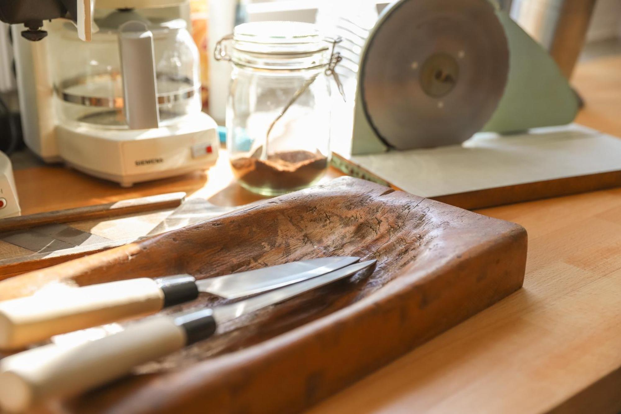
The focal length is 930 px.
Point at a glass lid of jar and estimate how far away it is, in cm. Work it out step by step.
Location: (276, 46)
Edges: (216, 46), (332, 47)
Size in pixels = sqrt((332 - 216)**2 + (47 - 46)**2) = 116 px
Physical size ~ 11.5 cm
Depth = focal length * physical size / size in pixels = 930 * 11.5 / 116 = 92.2 cm
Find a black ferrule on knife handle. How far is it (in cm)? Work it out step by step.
Location: (177, 289)
Edges: (160, 288), (197, 289)
Size in pixels = sqrt((197 - 160)**2 + (289 - 288)**2) = 37 px
Physical size ~ 2.8 cm
Depth = focal length * physical size / size in pixels = 930 * 2.8 / 37 = 70.4 cm
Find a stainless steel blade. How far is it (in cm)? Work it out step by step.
Location: (270, 277)
Edges: (200, 291), (359, 258)
Size in pixels = sqrt((359 - 200)**2 + (291 - 258)**2) = 162 px
Physical size ~ 12.6 cm
Depth = focal length * physical size / size in pixels = 930 * 12.6 / 162 = 72.3 cm
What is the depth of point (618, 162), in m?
1.043
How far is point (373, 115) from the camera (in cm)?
102.3
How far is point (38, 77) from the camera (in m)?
0.973
